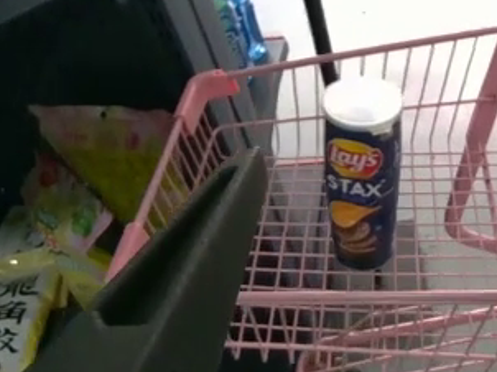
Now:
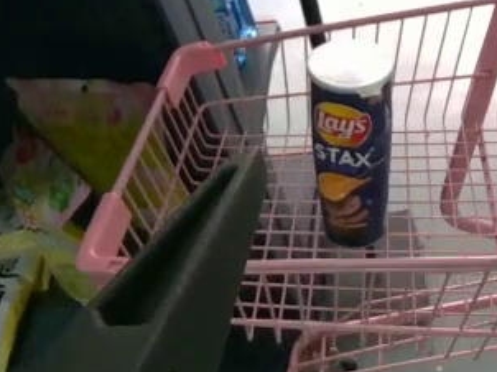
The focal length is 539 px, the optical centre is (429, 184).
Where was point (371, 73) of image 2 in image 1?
[382, 111]
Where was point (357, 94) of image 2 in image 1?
[369, 132]
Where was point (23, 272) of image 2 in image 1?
[43, 290]
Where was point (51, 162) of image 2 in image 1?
[73, 187]
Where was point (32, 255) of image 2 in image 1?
[51, 273]
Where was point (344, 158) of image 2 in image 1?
[355, 189]
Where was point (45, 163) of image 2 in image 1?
[67, 188]
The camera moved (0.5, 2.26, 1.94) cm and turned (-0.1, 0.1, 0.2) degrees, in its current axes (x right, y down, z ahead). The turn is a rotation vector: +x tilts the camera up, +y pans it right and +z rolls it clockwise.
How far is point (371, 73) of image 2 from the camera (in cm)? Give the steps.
In image 1: (382, 111)
Lens distortion: small
With the camera's turn undone = (382, 111) rotated by (0.1, -0.1, -0.2) degrees = (381, 110)
Shift in y = 110 − 73 = 37 px
Pixels from centre = 110 − 184 = -74 px
Depth = (focal length × move down − pixels from centre × move ahead) / shift = (539 × 2.26 − (-74) × 1.94) / 37 = (1218.14 − (-143.56)) / 37 = 1361.7 / 37 = 36.8 cm
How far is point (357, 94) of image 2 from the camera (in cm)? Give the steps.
In image 1: (369, 132)
Lens distortion: small
With the camera's turn undone = (369, 132) rotated by (0.1, -0.1, -0.2) degrees = (368, 131)
Shift in y = 131 − 94 = 37 px
Pixels from centre = 131 − 184 = -53 px
Depth = (focal length × move down − pixels from centre × move ahead) / shift = (539 × 2.26 − (-53) × 1.94) / 37 = (1218.14 − (-102.82)) / 37 = 1320.96 / 37 = 35.7 cm
